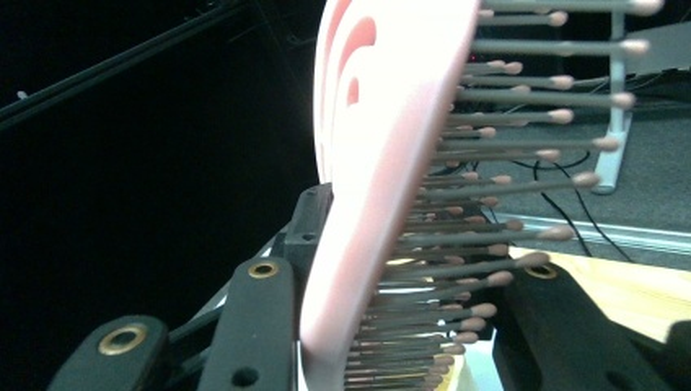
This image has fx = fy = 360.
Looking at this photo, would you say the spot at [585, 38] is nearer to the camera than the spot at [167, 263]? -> nope
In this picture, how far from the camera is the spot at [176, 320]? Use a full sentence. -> In this image, the depth of the spot at [176, 320] is roughly 112.0 cm.
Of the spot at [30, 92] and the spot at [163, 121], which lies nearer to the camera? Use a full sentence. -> Out of the spot at [30, 92] and the spot at [163, 121], closest to the camera is the spot at [30, 92].
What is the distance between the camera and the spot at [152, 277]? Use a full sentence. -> The spot at [152, 277] lies at roughly 104.6 cm from the camera.
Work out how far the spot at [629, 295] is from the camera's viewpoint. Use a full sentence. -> The camera is separated from the spot at [629, 295] by 33.5 cm.
